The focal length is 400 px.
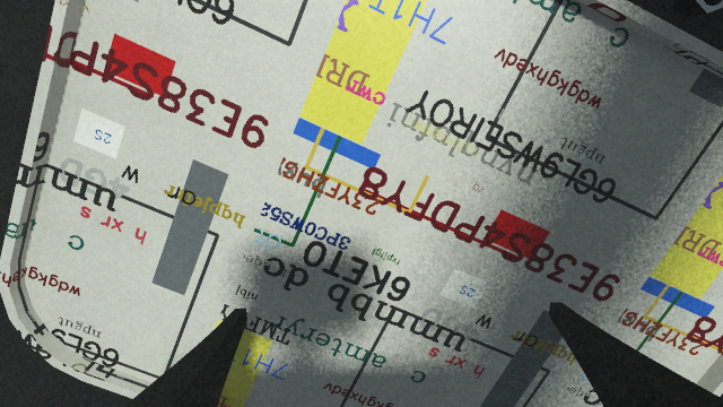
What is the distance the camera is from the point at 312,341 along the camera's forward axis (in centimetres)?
16.4

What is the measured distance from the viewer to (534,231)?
150 millimetres

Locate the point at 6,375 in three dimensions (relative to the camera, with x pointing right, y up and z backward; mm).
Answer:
(-153, -74, -174)

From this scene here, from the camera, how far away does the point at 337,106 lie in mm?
138

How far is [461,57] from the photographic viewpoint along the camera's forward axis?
0.13m

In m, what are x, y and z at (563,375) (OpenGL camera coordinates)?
(0.084, -0.072, -0.168)

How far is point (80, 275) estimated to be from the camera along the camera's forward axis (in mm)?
157

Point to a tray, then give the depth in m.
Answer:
(369,197), 0.147 m

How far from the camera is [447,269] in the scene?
0.15m

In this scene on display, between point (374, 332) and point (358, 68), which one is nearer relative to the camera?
point (358, 68)

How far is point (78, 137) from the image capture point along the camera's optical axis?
14.1cm

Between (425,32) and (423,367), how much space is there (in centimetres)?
12.9

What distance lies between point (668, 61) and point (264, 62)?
5.24 inches

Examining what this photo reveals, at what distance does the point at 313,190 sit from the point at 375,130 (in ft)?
0.10

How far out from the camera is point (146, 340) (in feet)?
0.54
